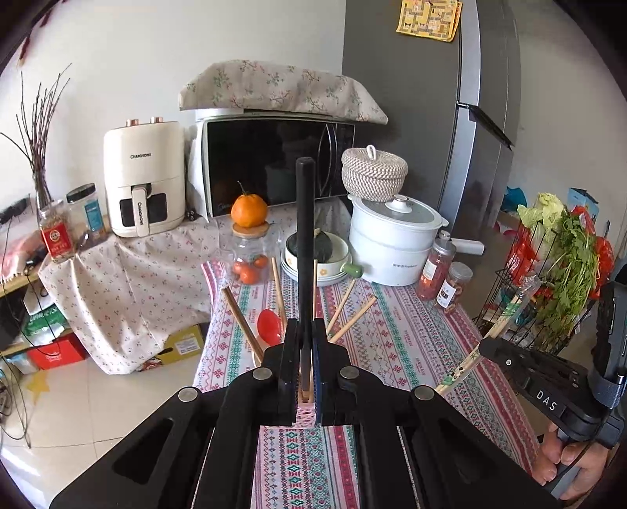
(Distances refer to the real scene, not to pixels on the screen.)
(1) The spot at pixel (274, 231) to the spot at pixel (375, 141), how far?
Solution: about 22.8 inches
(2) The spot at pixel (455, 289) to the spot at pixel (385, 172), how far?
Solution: about 12.1 inches
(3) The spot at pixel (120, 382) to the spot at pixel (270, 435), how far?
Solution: about 25.4 inches
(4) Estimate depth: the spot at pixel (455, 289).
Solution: about 18.2 inches
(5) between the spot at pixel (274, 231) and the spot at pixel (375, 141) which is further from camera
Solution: the spot at pixel (375, 141)
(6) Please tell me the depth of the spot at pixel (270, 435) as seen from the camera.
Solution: about 11.0 inches
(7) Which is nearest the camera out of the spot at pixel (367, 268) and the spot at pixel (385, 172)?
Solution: the spot at pixel (385, 172)
